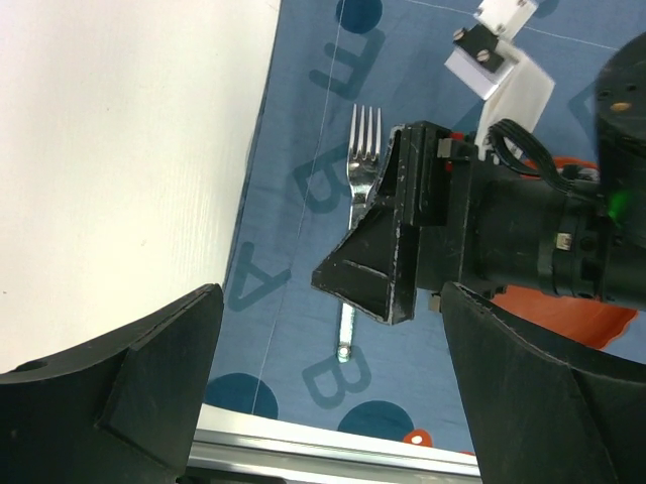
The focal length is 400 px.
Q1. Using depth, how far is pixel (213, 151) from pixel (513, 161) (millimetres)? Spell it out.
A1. two hundred twenty millimetres

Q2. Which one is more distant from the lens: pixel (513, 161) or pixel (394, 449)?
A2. pixel (394, 449)

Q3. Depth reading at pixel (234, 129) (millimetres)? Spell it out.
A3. three hundred eleven millimetres

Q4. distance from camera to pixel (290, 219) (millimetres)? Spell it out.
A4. three hundred twenty-two millimetres

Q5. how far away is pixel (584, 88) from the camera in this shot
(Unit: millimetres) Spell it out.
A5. three hundred thirteen millimetres

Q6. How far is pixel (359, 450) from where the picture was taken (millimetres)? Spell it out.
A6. three hundred fifty-nine millimetres

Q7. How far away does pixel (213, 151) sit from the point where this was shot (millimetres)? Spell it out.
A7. three hundred twelve millimetres

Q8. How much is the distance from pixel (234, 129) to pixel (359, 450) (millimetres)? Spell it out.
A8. three hundred two millimetres

